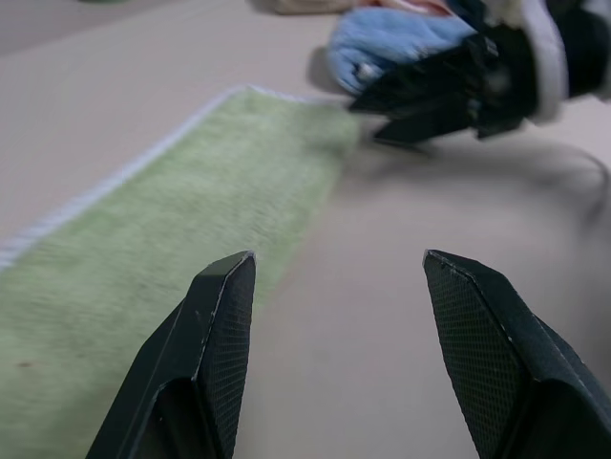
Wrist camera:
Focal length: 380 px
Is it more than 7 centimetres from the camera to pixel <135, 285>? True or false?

true

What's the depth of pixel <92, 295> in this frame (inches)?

approx. 6.4 inches

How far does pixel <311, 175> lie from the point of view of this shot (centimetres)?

approx. 24.4 centimetres

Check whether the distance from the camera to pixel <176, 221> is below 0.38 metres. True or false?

true

